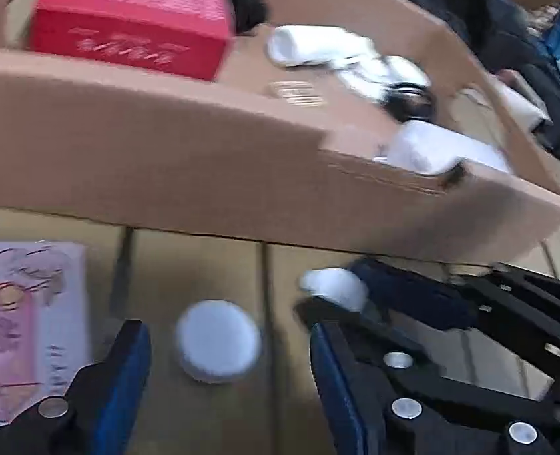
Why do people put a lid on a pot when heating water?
To make it boil faster
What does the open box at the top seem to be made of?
Brown cardboard
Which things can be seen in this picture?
There is a round white object, a cardboard box with assorted items in it, a pink and white printed item, and black gripper parts.
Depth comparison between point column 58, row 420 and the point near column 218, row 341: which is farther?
The point near column 218, row 341
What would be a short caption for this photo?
Gripper over a small white disc
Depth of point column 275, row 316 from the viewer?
6.2 inches
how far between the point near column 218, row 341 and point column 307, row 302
1.7 inches
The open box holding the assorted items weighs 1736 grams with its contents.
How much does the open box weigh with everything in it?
The box weighs 1736 grams with its contents.
